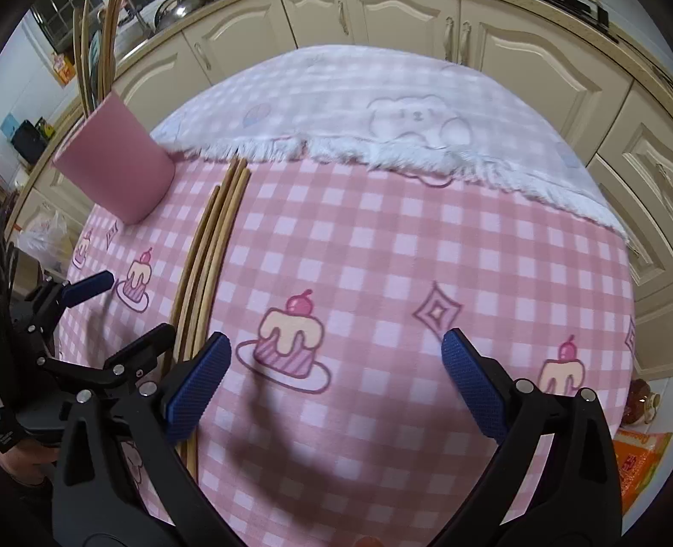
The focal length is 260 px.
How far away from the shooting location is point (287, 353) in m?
0.131

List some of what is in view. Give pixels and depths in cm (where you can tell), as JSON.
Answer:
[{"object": "orange packet", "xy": [638, 460]}, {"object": "chopsticks", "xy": [215, 242], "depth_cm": 16.2}, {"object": "plastic bag", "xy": [44, 233]}, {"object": "cup", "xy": [117, 170]}, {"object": "bear", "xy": [412, 122], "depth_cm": 16.5}]

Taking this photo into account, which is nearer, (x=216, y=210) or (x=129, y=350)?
(x=129, y=350)

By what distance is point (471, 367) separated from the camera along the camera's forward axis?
0.085 metres

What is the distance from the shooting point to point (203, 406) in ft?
0.269

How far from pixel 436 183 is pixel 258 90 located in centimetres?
21.7

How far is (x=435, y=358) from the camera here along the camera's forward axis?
0.382 ft

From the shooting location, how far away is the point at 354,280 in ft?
0.453

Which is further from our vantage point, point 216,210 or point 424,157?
point 216,210

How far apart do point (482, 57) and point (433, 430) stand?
69.4 centimetres

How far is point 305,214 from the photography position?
6.21 inches

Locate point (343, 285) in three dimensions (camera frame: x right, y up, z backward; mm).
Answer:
(4, -6, -138)

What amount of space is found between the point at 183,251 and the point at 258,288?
0.074 meters

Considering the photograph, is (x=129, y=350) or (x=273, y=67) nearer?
(x=129, y=350)

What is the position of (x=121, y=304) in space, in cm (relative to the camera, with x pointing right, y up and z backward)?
(-18.0, -3.0, -16.6)

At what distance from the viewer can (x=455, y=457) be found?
0.096 metres

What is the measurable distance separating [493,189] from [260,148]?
171 mm

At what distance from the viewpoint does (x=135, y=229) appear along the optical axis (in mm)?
192
